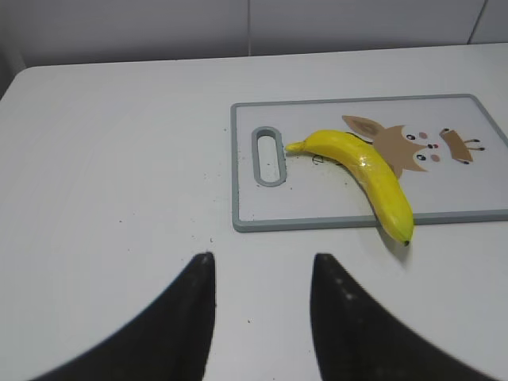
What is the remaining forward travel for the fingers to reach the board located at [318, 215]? 297 mm
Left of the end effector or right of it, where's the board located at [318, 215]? Right
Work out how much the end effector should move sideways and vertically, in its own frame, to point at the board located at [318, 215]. 69 mm right / 123 mm down
